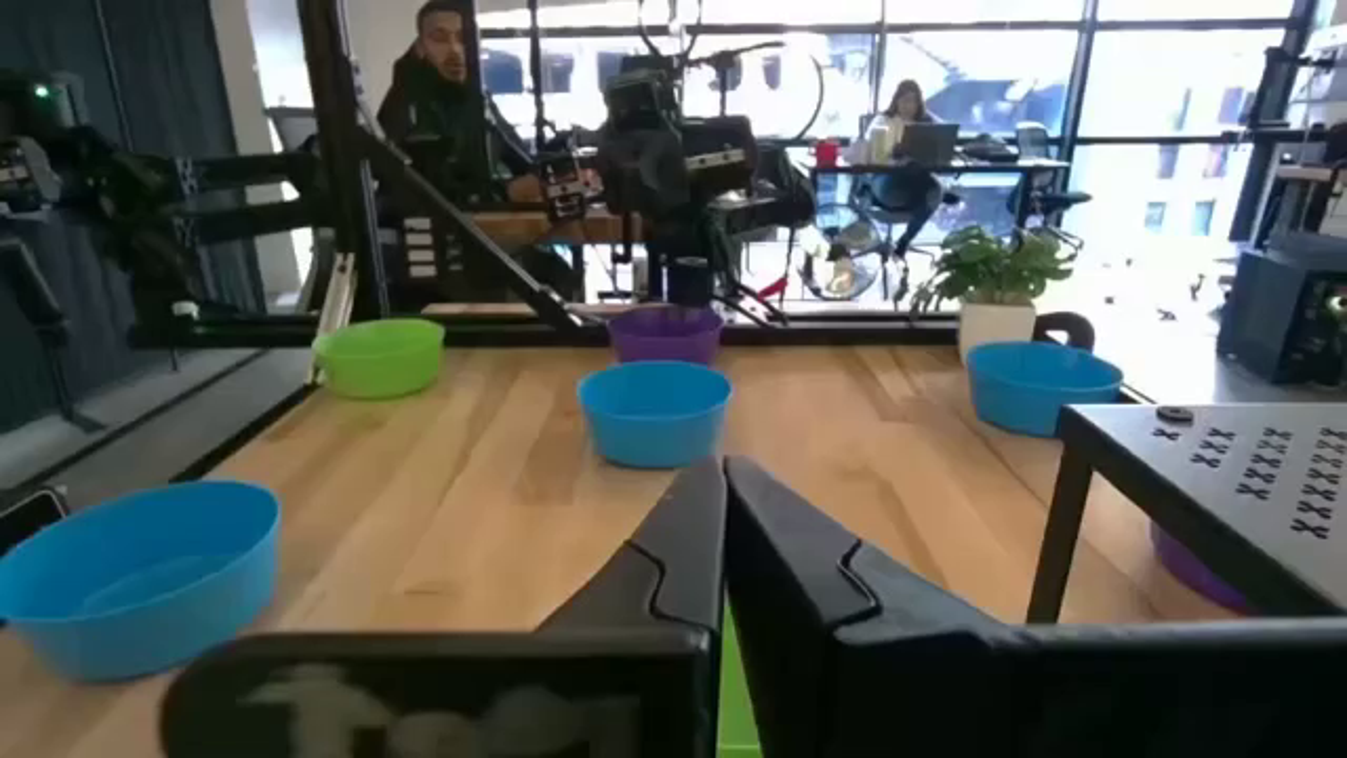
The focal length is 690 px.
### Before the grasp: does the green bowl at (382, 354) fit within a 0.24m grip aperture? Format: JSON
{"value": true}

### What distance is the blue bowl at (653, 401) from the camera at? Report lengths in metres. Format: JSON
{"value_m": 0.583}

